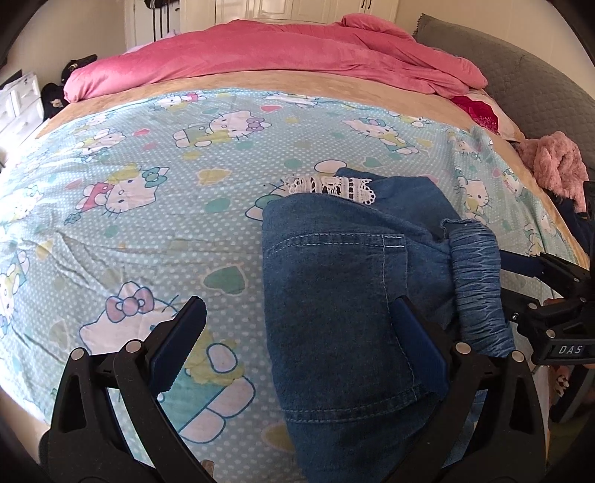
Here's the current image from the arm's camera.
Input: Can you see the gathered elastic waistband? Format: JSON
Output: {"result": true}
